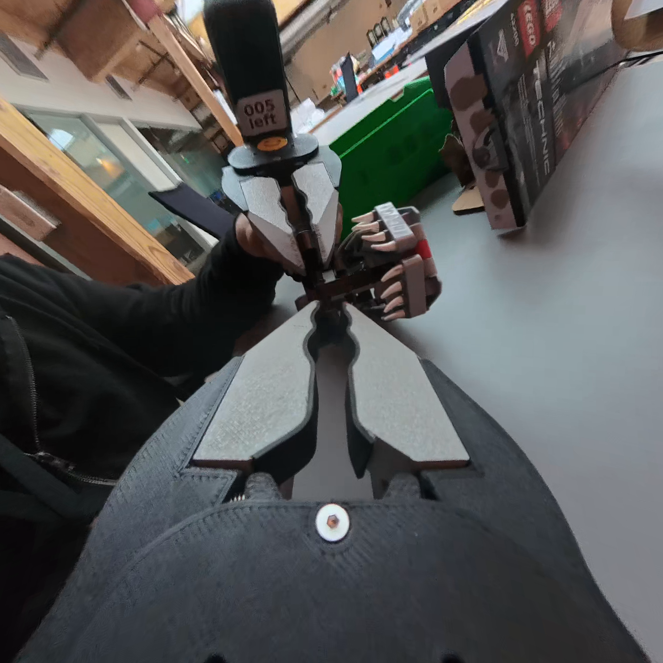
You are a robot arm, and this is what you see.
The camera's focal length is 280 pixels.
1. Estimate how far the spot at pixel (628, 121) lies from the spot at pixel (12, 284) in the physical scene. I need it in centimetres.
66.3 cm
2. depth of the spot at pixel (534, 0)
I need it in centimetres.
The depth is 19.8 cm.
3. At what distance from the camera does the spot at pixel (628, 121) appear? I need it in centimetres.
That's 25.7 cm.
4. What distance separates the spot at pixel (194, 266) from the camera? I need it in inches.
Roughly 178.7 in.
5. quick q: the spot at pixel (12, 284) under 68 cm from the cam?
Yes.
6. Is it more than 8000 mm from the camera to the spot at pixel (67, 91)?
No.
